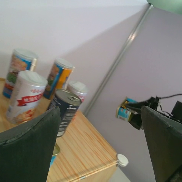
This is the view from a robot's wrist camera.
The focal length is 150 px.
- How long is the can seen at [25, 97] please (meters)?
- About 0.133 meters.
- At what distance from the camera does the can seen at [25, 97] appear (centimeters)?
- About 33.6 centimeters.
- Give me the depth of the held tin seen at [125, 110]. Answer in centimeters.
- About 54.0 centimeters.
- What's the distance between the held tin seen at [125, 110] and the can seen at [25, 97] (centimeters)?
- About 33.5 centimeters.
